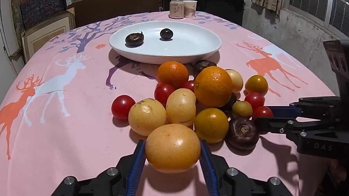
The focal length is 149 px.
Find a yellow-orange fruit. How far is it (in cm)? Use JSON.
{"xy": [173, 148], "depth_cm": 10.1}
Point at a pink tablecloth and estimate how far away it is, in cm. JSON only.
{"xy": [53, 141], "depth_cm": 14.2}
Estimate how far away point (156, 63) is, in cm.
24.6
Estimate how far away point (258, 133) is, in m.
0.147
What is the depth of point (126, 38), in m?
0.313
